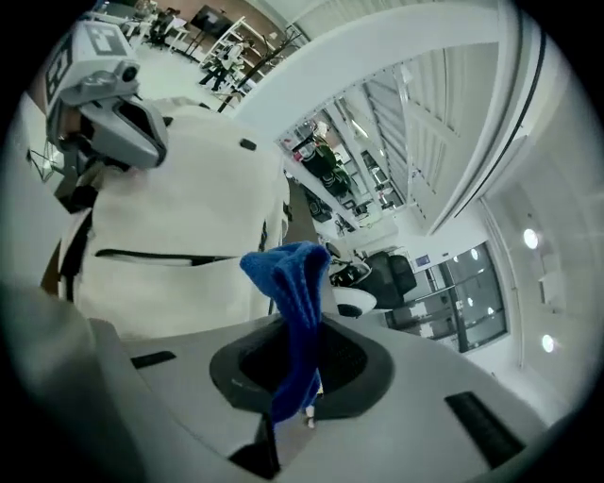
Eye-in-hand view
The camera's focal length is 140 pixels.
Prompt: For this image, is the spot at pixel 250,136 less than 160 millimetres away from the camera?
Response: no

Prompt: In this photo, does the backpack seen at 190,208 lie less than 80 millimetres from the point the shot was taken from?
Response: no

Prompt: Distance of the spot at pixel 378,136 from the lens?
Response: 1308 millimetres

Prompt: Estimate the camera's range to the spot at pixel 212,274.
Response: 154 millimetres

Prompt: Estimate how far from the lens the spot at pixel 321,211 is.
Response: 1782 millimetres

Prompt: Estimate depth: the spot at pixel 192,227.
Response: 148 millimetres

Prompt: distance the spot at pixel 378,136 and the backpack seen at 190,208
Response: 1939 millimetres

